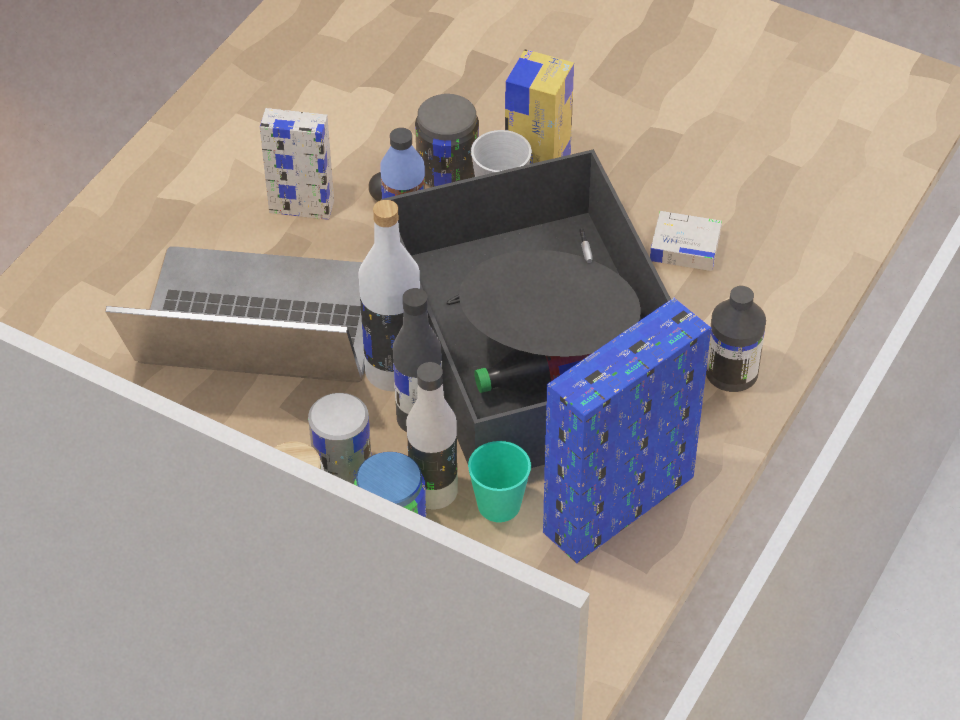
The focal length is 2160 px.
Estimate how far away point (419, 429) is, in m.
2.581
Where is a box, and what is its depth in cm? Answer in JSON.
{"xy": [297, 163], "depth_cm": 293.5}
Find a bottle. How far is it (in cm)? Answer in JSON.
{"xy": [384, 294], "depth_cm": 267.0}
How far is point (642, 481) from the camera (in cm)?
262.4
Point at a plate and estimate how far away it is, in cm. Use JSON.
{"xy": [548, 302], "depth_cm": 278.4}
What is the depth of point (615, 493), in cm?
259.2
